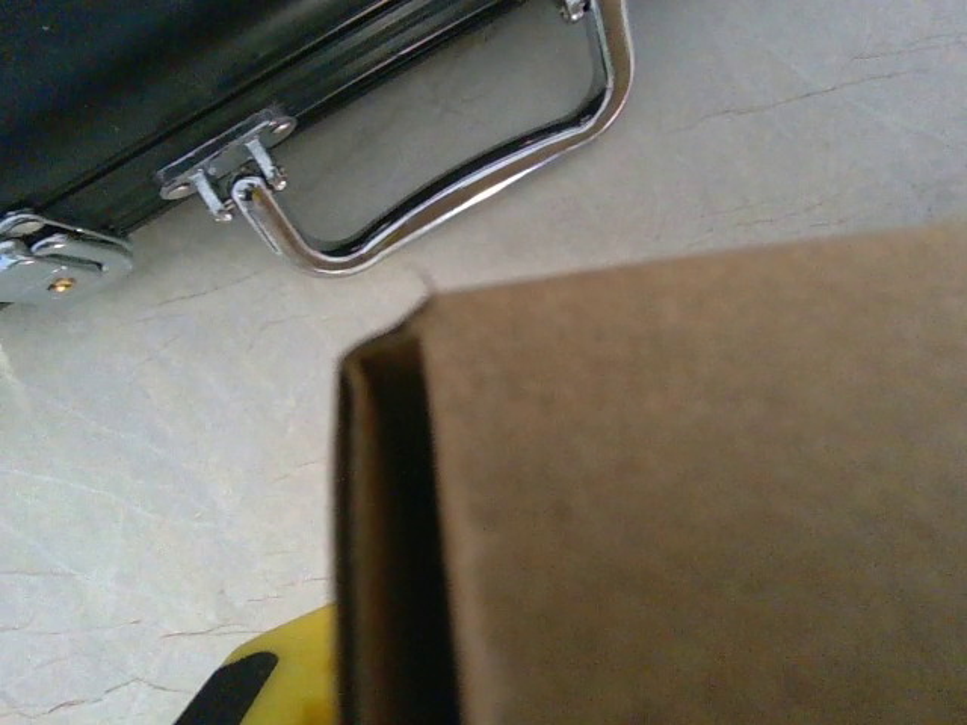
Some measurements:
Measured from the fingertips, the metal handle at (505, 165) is 108 millimeters away.
